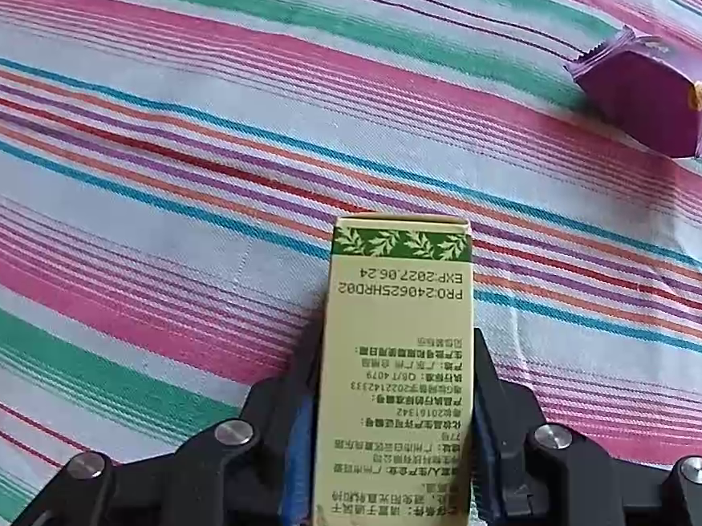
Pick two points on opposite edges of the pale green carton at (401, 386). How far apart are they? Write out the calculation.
True span ≈ 3.0 cm
Opposite edges: (317, 383), (471, 389)
Apparent span = sqrt((471 - 317)^2 + (389 - 383)^2) = 154 px
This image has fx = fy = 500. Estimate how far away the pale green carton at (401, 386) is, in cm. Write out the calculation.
Depth = focal length * true span / apparent span = 500 * 3.0 / 154 = 9.7 cm
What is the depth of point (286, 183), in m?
0.14
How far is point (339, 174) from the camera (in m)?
0.14
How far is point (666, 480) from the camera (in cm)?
6.7
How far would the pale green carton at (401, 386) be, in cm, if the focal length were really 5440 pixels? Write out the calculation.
Depth = focal length * true span / apparent span = 5440 * 3.0 / 154 = 106.0 cm
